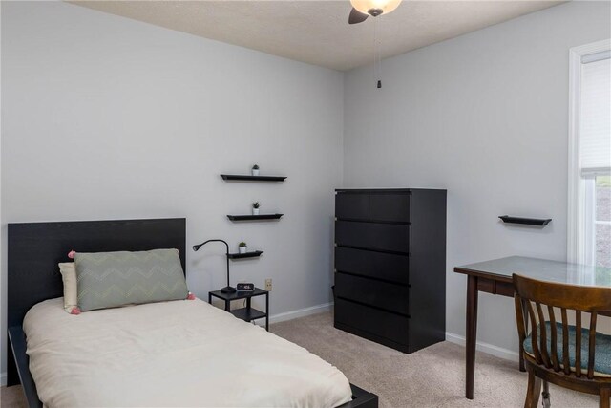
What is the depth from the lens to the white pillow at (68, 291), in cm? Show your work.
Edges: (66, 262), (73, 313)
Physical size across the view ≈ 33.1 cm
Size in the image = √((73 − 66)² + (313 − 262)²) = 51 px
Focal length ≈ 420 px
Depth = focal length × physical size ÷ size in the image = 420 × 33.1 ÷ 51 = 272.6 cm
